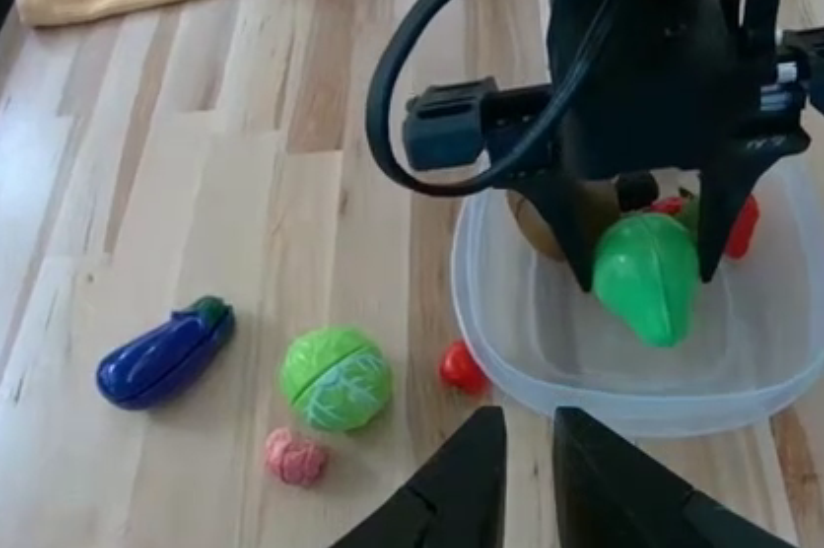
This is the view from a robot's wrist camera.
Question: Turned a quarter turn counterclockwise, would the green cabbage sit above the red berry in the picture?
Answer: no

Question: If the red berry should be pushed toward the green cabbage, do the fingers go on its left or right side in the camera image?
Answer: right

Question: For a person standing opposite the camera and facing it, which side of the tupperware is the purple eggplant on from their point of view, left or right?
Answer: right

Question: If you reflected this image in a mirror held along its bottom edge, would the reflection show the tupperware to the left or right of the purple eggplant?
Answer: right

